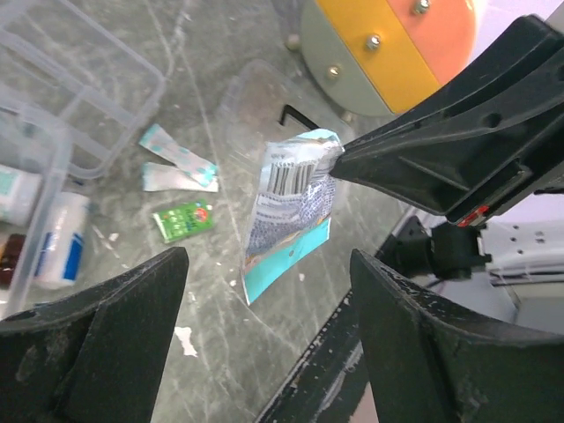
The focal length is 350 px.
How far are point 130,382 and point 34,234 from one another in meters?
0.245

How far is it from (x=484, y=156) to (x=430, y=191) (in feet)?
0.116

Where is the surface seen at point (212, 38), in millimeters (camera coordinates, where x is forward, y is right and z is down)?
(481, -96, -246)

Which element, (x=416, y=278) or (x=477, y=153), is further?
(x=416, y=278)

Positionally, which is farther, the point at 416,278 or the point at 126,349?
the point at 416,278

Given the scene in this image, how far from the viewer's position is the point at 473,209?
199 millimetres

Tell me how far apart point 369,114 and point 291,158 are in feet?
1.478

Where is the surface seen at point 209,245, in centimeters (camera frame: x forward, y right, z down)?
(40.4, -8.4, 3.7)

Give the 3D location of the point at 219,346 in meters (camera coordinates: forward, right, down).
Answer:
(0.383, -0.068, 0.148)

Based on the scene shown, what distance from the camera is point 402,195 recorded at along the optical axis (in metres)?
0.205

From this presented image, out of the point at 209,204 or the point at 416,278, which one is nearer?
the point at 209,204

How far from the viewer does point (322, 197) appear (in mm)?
194

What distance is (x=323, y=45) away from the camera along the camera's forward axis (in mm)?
519

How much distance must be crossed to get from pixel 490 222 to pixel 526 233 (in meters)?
0.044

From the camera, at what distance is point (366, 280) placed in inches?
4.90

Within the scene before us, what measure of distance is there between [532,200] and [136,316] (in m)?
0.821

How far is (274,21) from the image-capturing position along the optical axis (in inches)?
22.34

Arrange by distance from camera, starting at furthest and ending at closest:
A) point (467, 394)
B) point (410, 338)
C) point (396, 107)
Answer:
point (396, 107)
point (410, 338)
point (467, 394)

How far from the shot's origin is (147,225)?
1.207 ft

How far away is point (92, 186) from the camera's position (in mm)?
344

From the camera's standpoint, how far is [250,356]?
1.321 feet

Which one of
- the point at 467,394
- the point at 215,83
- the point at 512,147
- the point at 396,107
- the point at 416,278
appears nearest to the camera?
the point at 467,394

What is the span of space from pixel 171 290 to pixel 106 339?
0.161 ft
